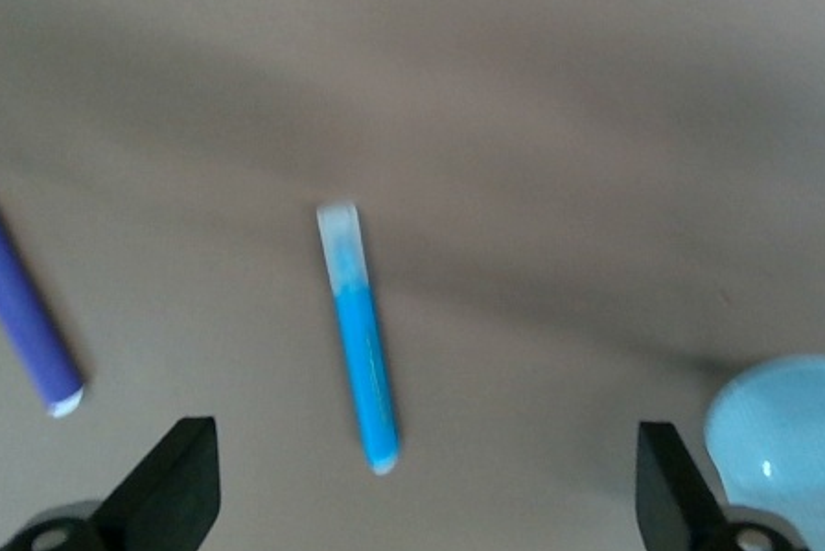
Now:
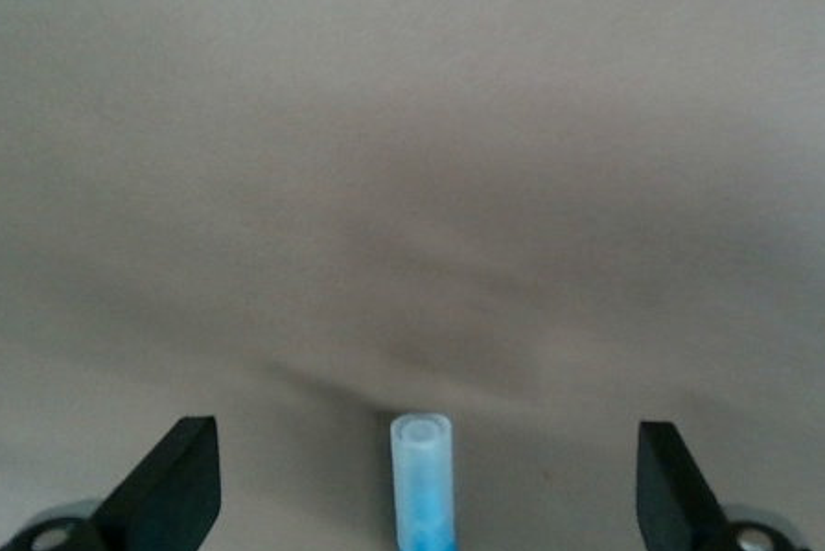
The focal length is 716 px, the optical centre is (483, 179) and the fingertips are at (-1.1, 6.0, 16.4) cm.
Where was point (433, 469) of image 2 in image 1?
[348, 238]
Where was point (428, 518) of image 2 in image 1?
[348, 268]
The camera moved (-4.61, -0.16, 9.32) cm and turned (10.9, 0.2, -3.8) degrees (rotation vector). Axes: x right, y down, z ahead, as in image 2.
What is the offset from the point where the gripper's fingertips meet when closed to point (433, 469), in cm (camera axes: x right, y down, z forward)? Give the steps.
Same point in image 1: (348, 238)
Lens distortion: small
With the camera's turn undone = (348, 238) rotated by (-10.9, -0.2, 3.8) degrees = (332, 369)
Parallax in x = 332 - 433 = -101 px
Pixels from centre = 332 - 483 = -151 px
Depth = (focal length · move right - pixels from centre · move ahead) / parallax = (716 · (-4.61) - (-151) · 9.32) / (-101) = (-3300.76 - (-1407.32)) / (-101) = -1893.44 / (-101) = 18.7 cm
Right of the camera = (x - centre x) · depth / focal length = (433 - 483) · 18.7 / 716 = -1.3 cm
Down from the camera = (y - centre y) · depth / focal length = (469 - 179) · 18.7 / 716 = 7.6 cm
From the fingertips = (right, down, depth) - fingertips = (-1.3, 7.6, 18.7) - (-1.1, 6.0, 16.4) = (-0.2, 1.6, 2.3) cm
Between the fingers? no
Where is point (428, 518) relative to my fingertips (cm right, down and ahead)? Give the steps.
Same point in image 1: (348, 268)
Lens distortion: small
With the camera's turn undone = (348, 268) rotated by (-10.9, -0.2, 3.8) degrees = (329, 402)
Parallax in y = 402 - 518 = -116 px
Pixels from centre = 402 - 179 = 223 px
Depth = (focal length · move down - pixels from centre · move ahead) / parallax = (716 · (-0.16) - 223 · 9.32) / (-116) = (-114.56 - 2078.36) / (-116) = -2192.92 / (-116) = 18.9 cm
Right of the camera = (x - centre x) · depth / focal length = (428 - 483) · 18.9 / 716 = -1.5 cm
Down from the camera = (y - centre y) · depth / focal length = (518 - 179) · 18.9 / 716 = 8.9 cm
From the fingertips = (right, down, depth) - fingertips = (-1.5, 8.9, 18.9) - (-1.1, 6.0, 16.4) = (-0.4, 2.9, 2.5) cm
Between the fingers? no
